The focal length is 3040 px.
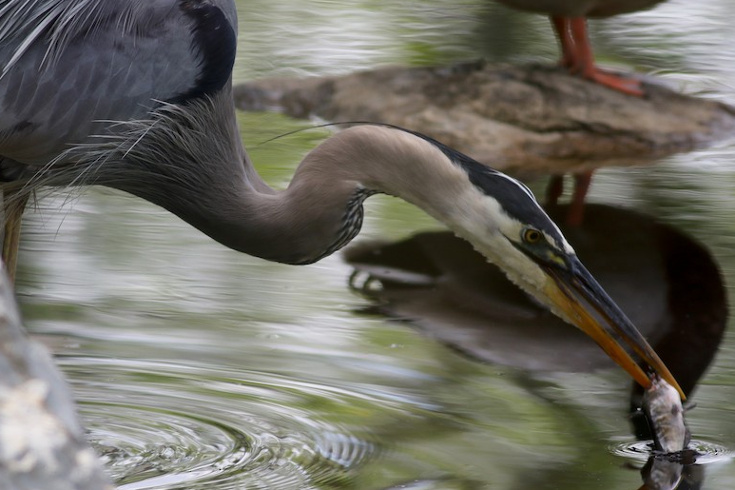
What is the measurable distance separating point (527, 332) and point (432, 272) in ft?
3.88

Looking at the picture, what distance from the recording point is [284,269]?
37.5 feet

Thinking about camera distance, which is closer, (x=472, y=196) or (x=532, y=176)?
(x=472, y=196)

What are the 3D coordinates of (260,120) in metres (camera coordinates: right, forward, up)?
(-0.52, 14.79, 0.61)

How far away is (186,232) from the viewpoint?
40.4 feet

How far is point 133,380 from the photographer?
8878mm

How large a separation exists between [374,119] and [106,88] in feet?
19.2

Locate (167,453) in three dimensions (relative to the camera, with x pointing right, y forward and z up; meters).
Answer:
(-0.52, 7.93, -0.54)

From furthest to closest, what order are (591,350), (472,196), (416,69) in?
1. (416,69)
2. (591,350)
3. (472,196)

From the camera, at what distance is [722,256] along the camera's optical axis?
464 inches

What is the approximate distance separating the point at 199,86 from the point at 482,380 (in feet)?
4.30

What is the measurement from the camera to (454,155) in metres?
8.44

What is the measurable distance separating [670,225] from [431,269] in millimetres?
1412

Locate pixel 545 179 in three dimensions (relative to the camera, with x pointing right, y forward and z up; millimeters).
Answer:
(795, 13567, 293)

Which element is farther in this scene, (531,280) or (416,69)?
(416,69)

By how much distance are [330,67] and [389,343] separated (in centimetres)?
670

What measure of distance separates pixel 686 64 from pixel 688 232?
15.7 feet

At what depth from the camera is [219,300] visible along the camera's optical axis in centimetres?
1056

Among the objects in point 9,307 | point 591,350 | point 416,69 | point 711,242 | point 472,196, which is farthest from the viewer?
point 416,69

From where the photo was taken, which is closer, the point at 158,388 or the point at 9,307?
the point at 9,307

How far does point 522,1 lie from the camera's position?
1463cm

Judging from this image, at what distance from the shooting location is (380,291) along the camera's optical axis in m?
10.8

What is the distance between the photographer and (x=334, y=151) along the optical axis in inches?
346
